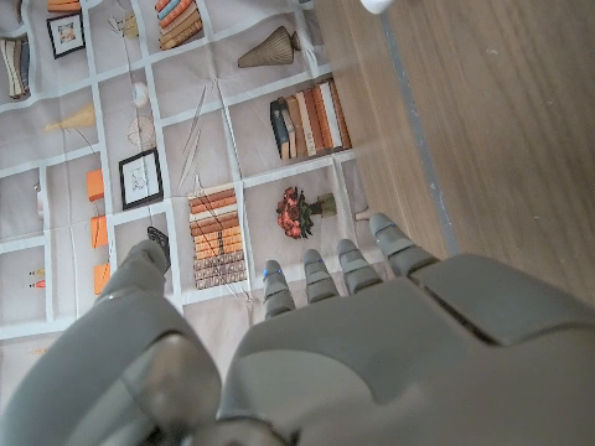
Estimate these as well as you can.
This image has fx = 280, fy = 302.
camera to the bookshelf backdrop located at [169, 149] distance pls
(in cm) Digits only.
58.2
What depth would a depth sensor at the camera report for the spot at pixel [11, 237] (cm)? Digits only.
58.1
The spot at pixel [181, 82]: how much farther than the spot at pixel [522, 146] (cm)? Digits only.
44.9
